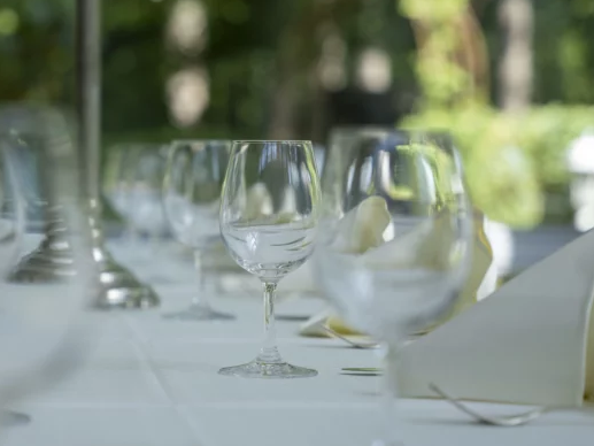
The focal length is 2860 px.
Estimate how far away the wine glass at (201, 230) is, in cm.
211.3
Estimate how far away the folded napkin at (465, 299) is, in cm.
193.0
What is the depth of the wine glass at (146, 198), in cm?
306.4
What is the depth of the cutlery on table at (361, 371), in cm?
178.4
